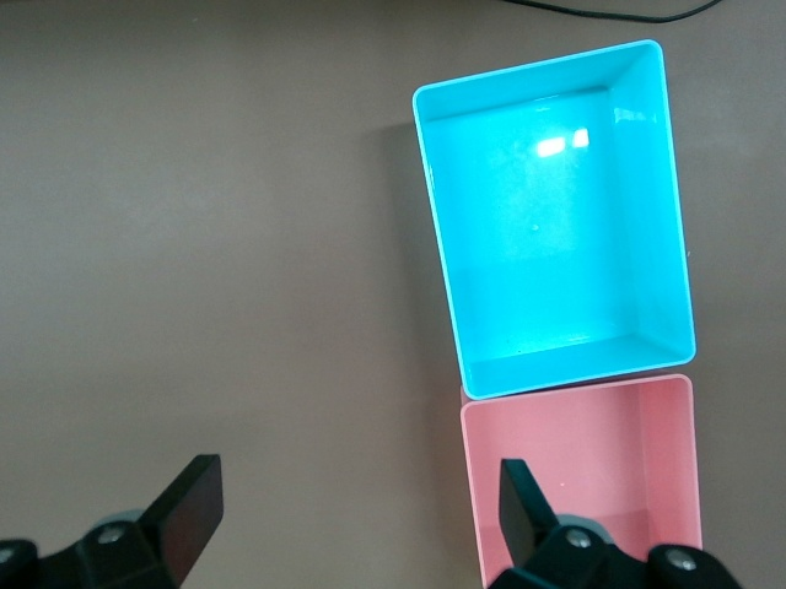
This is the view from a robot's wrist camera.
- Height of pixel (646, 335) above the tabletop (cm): 2
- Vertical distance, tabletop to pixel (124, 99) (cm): 0
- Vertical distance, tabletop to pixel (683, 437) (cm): 8
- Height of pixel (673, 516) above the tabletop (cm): 5
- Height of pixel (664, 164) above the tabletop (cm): 9
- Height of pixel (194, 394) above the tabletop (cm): 0
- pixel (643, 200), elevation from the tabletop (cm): 4
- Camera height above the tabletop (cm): 58
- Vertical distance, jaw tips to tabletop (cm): 42
